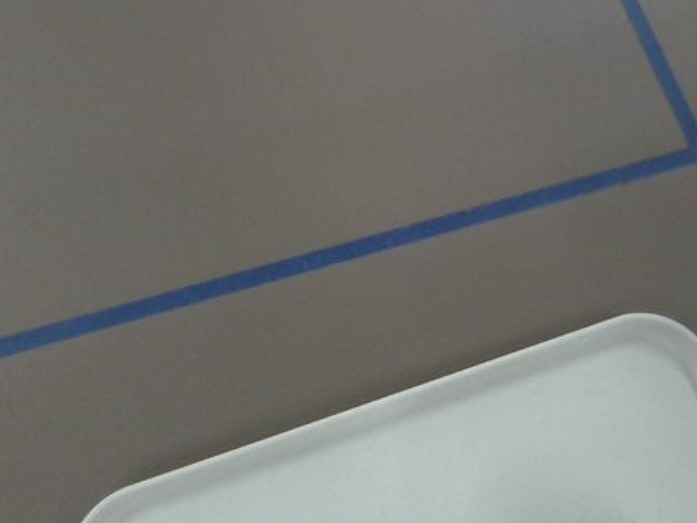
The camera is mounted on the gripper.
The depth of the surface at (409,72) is 16.0 inches.
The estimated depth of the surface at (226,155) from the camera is 15.7 inches.
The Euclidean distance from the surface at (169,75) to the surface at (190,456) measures 8.2 inches.
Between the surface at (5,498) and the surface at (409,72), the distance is 11.6 inches.
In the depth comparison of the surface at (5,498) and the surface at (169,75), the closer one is the surface at (5,498).
